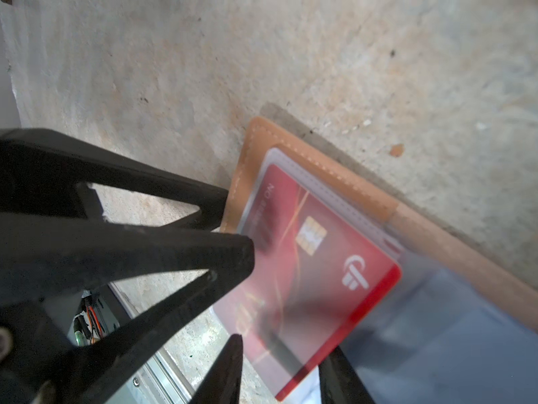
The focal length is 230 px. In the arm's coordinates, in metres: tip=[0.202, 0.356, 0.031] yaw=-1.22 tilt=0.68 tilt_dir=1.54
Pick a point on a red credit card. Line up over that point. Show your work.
Red credit card: at (322, 276)
Where the gripper would land: (278, 342)
Gap right in the image ≈ 0.017 m
Gap up in the image ≈ 0.033 m
Image right, in the arm's axes = (cos(yaw), sin(yaw)) = (cos(-1.22), sin(-1.22)) = (0.344, -0.939)
Image up, in the arm's axes = (-sin(yaw), cos(yaw)) = (0.939, 0.344)
Move = gap right × image right + gap up × image up = 0.017 × (0.344, -0.939) + 0.033 × (0.939, 0.344) = (0.037, -0.005) m
Target = tip + move = (0.202, 0.356) + (0.037, -0.005) = (0.239, 0.351) m
Distance to move = √(0.037² + (-0.005)²) = 0.037 m
Lined up to begin with (within 0.02 m)? 0.037 ≥ 0.02, so no
